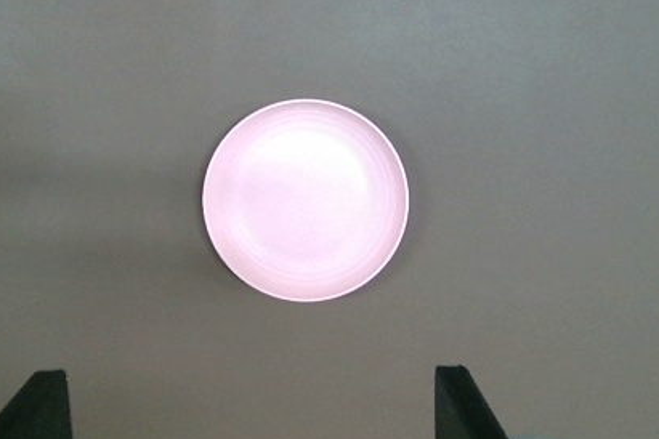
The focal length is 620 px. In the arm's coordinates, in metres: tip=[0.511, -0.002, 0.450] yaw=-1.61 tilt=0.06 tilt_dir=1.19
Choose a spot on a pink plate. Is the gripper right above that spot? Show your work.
Pink plate: at (307, 183)
Going straight down, the gripper lands at: (304, 172)
Offset right in the picture ≈ 0.003 m
Offset up in the picture ≈ -0.011 m
Picture right, in the arm's axes = (cos(yaw), sin(yaw)) = (cos(-1.61), sin(-1.61)) = (-0.039, -0.999)
Picture up, in the arm's axes = (-sin(yaw), cos(yaw)) = (0.999, -0.039)
Move = offset right * picture right + offset up * picture up = 0.003 * (-0.039, -0.999) + (-0.011) * (0.999, -0.039) = (-0.011, -0.003) m
New position = tip + move = (0.511, -0.002) + (-0.011, -0.003) = (0.500, -0.005) m
Distance to move = sqrt((-0.011)^2 + (-0.003)^2) = 0.011 m
Lined up (within 0.02 m)? 0.011 < 0.02, so yes
